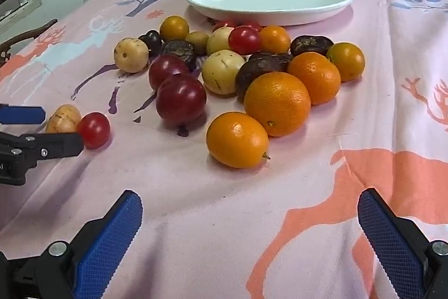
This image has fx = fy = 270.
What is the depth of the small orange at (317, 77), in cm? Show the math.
True size ≈ 4.4 cm
Opposite edges: (301, 54), (333, 98)
Size in pixels = √((333 − 301)² + (98 − 54)²) = 54 px
Distance = focal length × true size / size in pixels = 270 × 4.4 / 54 = 22.0 cm
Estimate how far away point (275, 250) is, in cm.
13.6
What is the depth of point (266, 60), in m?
0.21
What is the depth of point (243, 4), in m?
0.39
